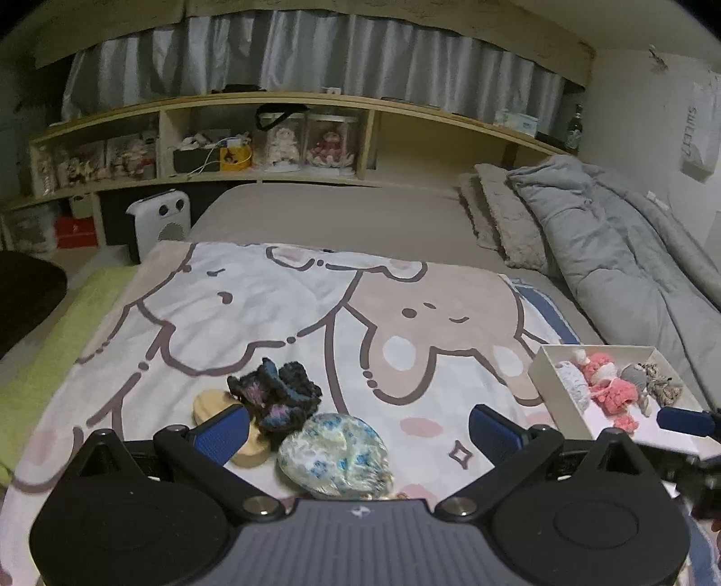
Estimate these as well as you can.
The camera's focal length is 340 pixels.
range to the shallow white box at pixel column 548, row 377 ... 393 millimeters
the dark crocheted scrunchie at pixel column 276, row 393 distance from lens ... 287 millimeters
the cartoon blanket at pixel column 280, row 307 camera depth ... 476 millimeters
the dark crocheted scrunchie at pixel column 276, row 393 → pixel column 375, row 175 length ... 1066 millimeters
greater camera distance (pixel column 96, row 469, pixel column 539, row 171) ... pixel column 539, row 171
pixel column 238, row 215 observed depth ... 760 millimeters
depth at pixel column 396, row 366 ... 416 millimeters
